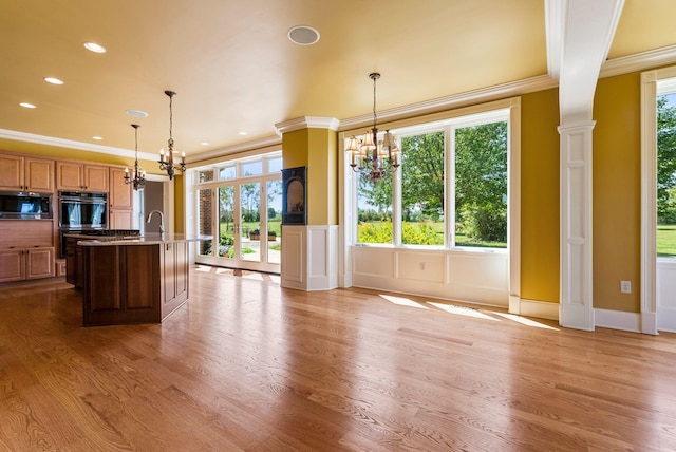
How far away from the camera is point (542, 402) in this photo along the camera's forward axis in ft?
6.68

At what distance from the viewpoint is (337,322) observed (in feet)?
12.1

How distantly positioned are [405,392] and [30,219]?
23.2 feet

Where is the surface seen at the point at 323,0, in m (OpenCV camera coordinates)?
(-0.11, -1.75, 2.44)

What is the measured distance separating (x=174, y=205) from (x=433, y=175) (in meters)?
7.05

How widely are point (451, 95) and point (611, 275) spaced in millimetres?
2896

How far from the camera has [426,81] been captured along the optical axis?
390 centimetres

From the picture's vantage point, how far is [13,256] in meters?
5.46

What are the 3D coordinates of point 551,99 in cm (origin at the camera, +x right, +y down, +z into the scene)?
(261, -154, 382)

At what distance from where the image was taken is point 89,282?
350 centimetres

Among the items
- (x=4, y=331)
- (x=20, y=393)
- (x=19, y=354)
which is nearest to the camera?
(x=20, y=393)

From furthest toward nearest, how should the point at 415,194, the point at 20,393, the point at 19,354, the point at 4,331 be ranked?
1. the point at 415,194
2. the point at 4,331
3. the point at 19,354
4. the point at 20,393

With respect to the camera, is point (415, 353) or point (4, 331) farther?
point (4, 331)

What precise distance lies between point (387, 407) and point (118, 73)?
436 centimetres

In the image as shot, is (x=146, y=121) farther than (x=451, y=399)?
Yes

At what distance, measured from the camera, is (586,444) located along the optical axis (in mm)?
1657

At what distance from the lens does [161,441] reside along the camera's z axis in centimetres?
167

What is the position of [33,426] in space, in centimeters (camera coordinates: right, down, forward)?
(-174, 114, 180)

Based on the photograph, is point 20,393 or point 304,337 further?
point 304,337

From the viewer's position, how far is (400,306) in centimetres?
437

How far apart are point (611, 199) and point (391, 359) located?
303 cm

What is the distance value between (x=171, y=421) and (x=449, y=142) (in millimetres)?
4664

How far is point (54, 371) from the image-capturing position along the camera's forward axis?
2.45m
